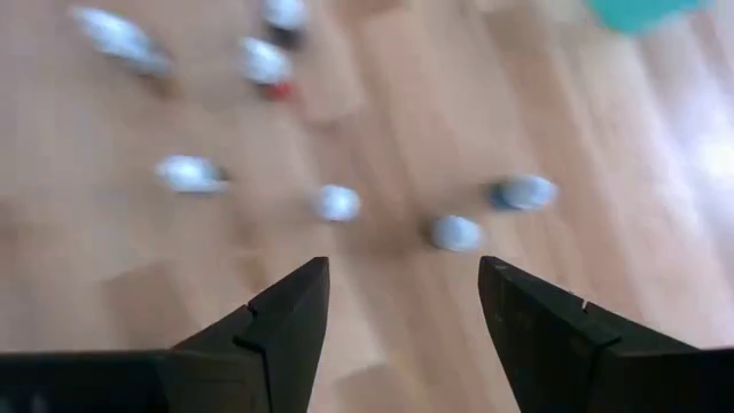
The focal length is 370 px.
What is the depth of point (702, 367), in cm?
4.2
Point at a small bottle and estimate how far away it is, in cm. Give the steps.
Pixel: (189, 173)
Edge pixels: (191, 156), (191, 192)
Apparent size = 192 - 156 = 36 px
Physical size: about 1.7 cm
Depth = focal length * physical size / apparent size = 370 * 1.7 / 36 = 17.5 cm
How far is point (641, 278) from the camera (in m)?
0.231
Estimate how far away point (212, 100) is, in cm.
20.9
